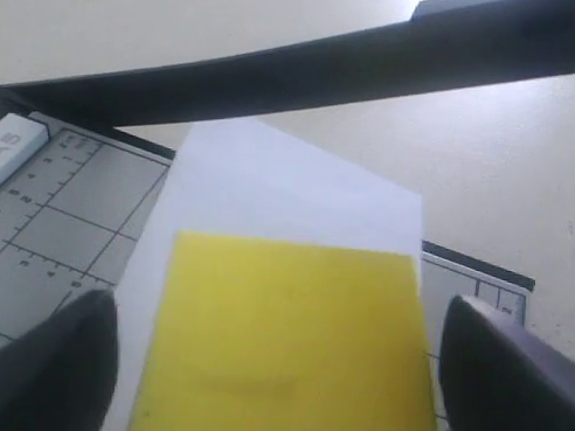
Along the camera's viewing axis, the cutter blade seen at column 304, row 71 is 18.9cm out.
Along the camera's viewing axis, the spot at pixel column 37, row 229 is 20.8cm out.
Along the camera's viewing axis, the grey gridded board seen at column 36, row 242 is 20.5cm out.
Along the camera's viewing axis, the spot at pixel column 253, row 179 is 25.1cm out.
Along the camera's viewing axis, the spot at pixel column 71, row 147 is 23.6cm out.
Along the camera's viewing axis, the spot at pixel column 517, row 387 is 9.0cm out.
